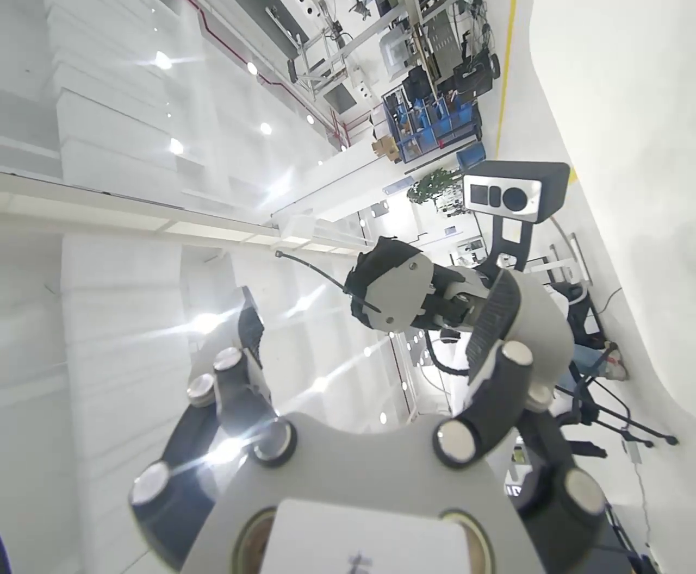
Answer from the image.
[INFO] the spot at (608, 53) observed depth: 247 mm
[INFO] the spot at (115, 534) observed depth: 2959 mm
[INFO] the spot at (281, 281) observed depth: 5314 mm
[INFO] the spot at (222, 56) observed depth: 4898 mm
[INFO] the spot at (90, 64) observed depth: 3057 mm
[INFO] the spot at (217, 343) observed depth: 88 mm
